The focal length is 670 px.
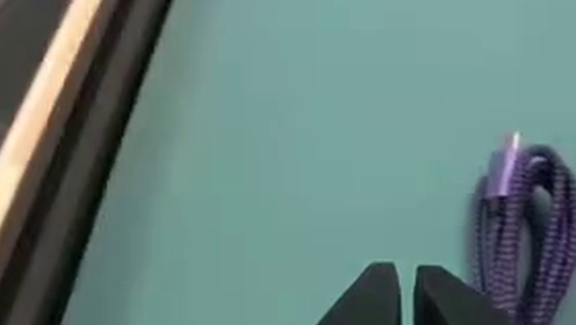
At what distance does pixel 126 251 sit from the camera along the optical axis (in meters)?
0.215

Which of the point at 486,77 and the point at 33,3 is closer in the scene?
the point at 486,77

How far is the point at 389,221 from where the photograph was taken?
0.215 metres

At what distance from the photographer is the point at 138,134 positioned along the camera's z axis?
24.0cm

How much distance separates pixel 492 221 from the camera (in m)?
0.208

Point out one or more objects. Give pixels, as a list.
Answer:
- blue cable (529, 227)

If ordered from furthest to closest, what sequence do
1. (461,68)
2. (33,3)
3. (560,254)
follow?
(33,3) > (461,68) > (560,254)

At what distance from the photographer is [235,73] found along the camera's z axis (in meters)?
0.252

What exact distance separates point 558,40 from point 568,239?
0.290 feet

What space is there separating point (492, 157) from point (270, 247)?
0.081m

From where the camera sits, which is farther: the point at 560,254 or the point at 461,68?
the point at 461,68

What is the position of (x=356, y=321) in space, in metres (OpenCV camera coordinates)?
(0.008, 0.019, 0.080)

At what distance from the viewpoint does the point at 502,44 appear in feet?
0.827

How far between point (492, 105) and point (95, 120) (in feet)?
0.458

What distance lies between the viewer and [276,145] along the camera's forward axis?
0.234 meters

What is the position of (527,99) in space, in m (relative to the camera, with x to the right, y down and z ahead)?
(0.088, -0.023, 0.237)

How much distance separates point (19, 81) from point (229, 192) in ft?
1.886

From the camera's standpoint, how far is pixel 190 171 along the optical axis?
0.230m
